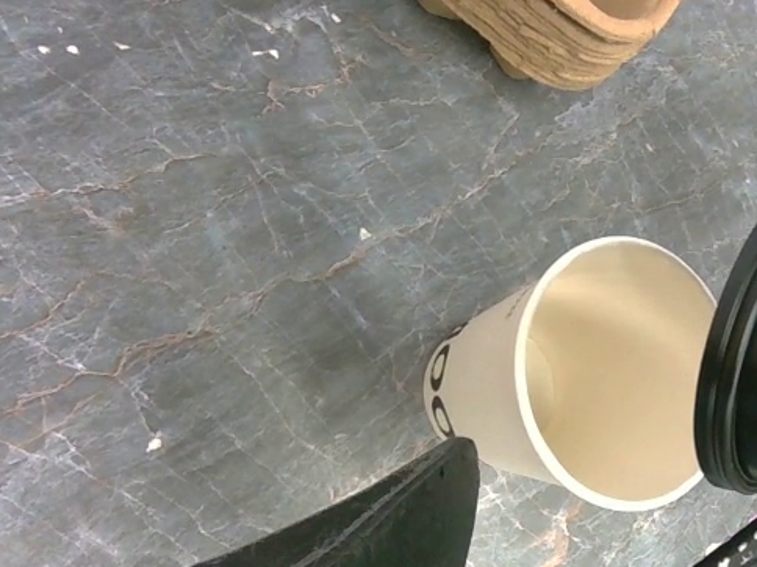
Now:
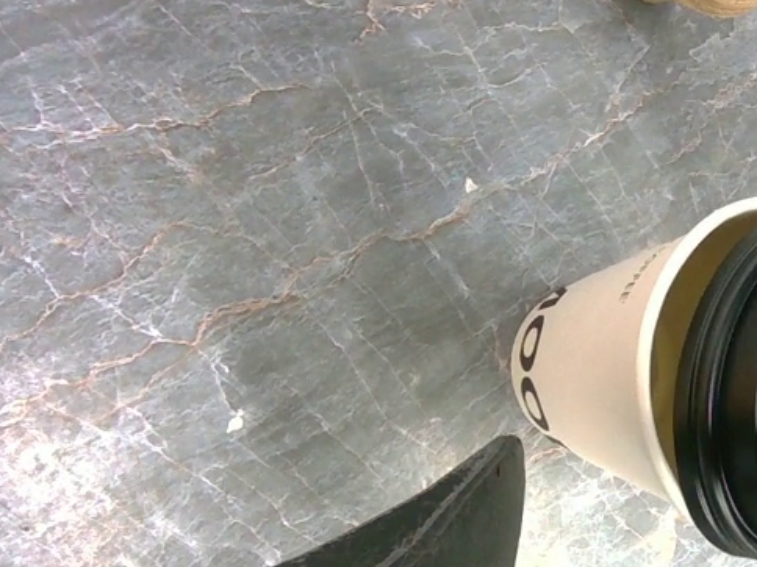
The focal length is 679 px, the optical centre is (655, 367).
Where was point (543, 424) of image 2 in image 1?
[435, 431]
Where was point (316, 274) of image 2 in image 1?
[227, 312]
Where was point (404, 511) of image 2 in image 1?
on the gripper
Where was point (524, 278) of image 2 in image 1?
[416, 311]
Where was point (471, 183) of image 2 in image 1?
[365, 232]
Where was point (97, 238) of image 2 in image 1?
[25, 286]
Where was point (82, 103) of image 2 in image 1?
[12, 173]
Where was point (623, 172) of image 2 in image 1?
[501, 220]
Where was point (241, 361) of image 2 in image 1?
[159, 389]
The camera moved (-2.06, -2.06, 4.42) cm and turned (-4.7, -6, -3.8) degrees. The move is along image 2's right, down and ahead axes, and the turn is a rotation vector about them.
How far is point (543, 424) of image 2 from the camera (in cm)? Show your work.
Same point in image 1: (435, 431)
Lens distortion: small
Without the rotation = (435, 431) rotated by (4.7, 6, 3.8) degrees = (510, 362)
Parallax in y = 362 - 424 = -62 px
Pixels from centre = 362 - 367 = -5 px
Depth = (focal length · move down - pixels from centre · move ahead) / parallax = (679 · (-2.06) - (-5) · 4.42) / (-62) = (-1398.74 - (-22.1)) / (-62) = -1376.64 / (-62) = 22.2 cm
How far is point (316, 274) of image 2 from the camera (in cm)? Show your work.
Same point in image 1: (227, 312)
Lens distortion: small
Without the rotation = (227, 312) rotated by (4.7, 6, 3.8) degrees = (322, 235)
Parallax in y = 235 - 274 = -39 px
Pixels from centre = 235 - 367 = -132 px
Depth = (focal length · move down - pixels from centre · move ahead) / parallax = (679 · (-2.06) - (-132) · 4.42) / (-39) = (-1398.74 - (-583.44)) / (-39) = -815.3 / (-39) = 20.9 cm
